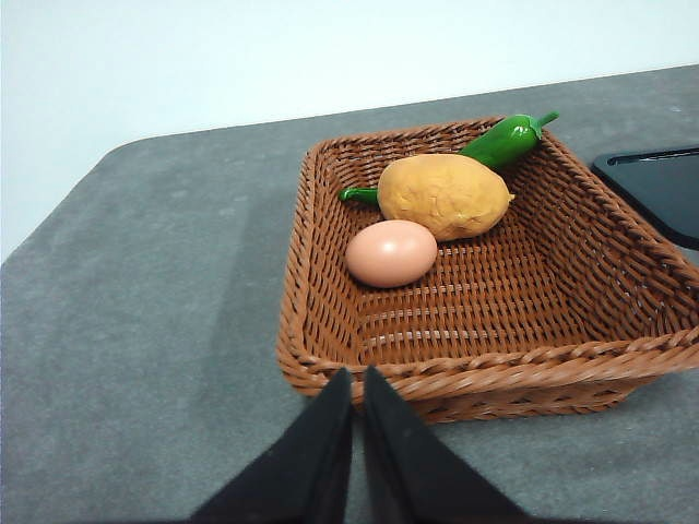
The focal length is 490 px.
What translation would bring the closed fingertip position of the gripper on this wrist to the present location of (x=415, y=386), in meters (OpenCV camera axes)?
(0.022, 0.019, 0.071)

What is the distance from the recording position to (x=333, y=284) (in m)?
0.297

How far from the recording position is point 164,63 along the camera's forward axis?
651 millimetres

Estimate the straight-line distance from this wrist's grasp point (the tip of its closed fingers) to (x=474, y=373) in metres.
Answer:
0.087

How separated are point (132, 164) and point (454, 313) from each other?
1.619 feet

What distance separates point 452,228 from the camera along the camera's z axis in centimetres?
34.2

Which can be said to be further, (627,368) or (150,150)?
(150,150)

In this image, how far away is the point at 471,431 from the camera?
0.243 m

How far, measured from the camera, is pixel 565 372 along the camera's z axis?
0.192 metres

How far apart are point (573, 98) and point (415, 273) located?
0.472 metres

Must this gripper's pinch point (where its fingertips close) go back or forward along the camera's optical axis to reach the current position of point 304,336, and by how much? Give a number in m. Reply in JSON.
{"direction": "forward", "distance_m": 0.102}

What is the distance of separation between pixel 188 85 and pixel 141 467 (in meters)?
0.555

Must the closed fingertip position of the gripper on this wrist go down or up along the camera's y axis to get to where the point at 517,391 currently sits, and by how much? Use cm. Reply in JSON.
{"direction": "down", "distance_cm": 2.7}

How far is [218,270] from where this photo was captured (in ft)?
1.280

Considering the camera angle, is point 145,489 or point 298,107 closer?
point 145,489

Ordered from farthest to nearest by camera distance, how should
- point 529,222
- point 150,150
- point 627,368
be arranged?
1. point 150,150
2. point 529,222
3. point 627,368

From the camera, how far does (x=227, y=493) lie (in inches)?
2.86

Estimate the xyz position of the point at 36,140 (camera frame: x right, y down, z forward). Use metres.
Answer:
(-0.438, -0.167, 0.680)

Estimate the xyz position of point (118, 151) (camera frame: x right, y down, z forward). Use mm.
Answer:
(-324, -151, 674)

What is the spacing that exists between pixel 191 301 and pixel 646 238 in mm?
289

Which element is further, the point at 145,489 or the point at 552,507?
the point at 145,489

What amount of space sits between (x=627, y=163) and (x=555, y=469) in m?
0.350

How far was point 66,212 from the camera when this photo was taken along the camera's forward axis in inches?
20.18

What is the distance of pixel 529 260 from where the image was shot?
1.116 feet

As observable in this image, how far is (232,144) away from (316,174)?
30.7cm

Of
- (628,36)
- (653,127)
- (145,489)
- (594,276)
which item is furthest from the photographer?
(628,36)

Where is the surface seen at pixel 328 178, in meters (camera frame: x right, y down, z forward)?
(-0.024, -0.069, 0.403)
